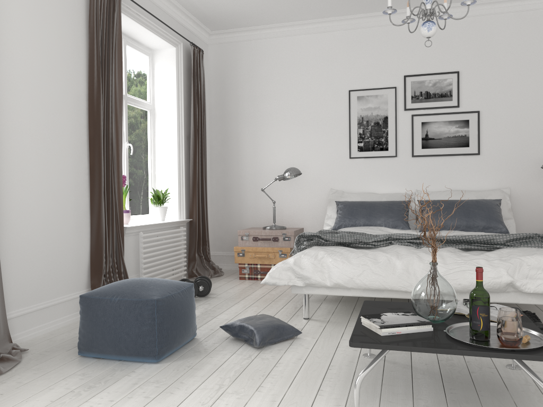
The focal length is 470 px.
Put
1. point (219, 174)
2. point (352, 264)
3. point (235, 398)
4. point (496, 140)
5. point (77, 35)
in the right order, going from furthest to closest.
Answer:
point (219, 174), point (496, 140), point (77, 35), point (352, 264), point (235, 398)

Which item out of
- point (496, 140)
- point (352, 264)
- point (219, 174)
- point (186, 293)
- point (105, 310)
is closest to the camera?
point (105, 310)

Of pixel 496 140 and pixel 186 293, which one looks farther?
pixel 496 140

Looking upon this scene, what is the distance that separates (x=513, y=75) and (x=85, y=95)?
4.36 metres

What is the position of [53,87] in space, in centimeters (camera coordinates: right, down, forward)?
(-156, -83, 338)

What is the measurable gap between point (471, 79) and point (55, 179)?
14.3 ft

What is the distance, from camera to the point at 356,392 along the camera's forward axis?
1976 millimetres

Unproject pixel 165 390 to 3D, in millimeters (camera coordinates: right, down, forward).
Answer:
(-510, 899, 2256)

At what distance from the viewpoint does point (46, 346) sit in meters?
2.95

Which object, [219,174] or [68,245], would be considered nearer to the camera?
[68,245]

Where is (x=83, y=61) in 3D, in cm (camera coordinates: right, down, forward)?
(-148, -111, 369)

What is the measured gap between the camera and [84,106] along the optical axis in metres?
3.70

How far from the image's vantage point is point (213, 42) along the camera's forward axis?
6022 mm

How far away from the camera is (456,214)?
4.68m

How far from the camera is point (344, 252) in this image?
346cm

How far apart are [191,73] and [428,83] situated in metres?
2.70

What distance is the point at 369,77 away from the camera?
552 centimetres

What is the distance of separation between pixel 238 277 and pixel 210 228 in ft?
3.12

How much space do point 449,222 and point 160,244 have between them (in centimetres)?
286

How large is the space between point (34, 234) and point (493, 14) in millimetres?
5033

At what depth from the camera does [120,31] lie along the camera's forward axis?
4.01 metres

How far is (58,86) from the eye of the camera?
3.42m

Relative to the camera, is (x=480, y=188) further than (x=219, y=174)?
No
